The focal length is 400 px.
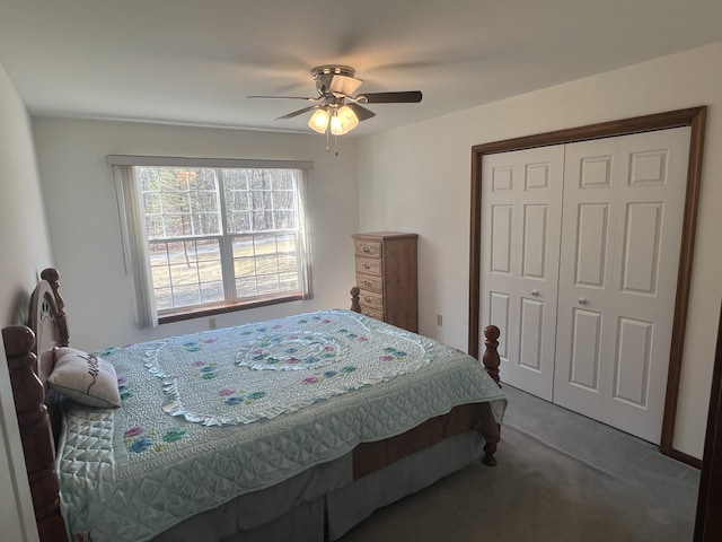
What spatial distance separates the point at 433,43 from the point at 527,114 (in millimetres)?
1395

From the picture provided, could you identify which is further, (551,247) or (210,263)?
(210,263)

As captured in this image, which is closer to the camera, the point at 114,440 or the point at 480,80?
the point at 114,440

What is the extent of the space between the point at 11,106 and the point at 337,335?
95.0 inches

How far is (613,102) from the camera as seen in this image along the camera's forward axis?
8.33ft

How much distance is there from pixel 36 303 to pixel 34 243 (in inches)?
33.0

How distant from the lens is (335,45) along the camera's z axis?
197 centimetres

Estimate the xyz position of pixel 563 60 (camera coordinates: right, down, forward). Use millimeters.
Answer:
(1157, -1202, 2297)

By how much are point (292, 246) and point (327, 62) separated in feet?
8.69

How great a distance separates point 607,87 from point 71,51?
3041 mm

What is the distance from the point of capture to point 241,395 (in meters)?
1.97

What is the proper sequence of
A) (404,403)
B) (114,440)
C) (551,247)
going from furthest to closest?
1. (551,247)
2. (404,403)
3. (114,440)

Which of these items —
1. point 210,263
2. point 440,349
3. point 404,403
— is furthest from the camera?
point 210,263

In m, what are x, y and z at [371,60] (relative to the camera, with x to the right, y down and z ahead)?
(0.06, -1.14, 2.18)

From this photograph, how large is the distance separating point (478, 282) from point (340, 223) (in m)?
1.90

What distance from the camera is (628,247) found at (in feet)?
8.48

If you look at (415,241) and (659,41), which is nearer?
(659,41)

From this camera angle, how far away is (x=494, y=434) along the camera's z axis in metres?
2.34

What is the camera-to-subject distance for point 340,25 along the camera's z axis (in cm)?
175

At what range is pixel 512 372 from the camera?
3.47 metres

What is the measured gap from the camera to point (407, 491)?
2139 millimetres

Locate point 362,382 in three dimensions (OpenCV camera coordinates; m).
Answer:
(0.01, 0.57, 2.07)

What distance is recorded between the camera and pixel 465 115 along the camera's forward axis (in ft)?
11.5
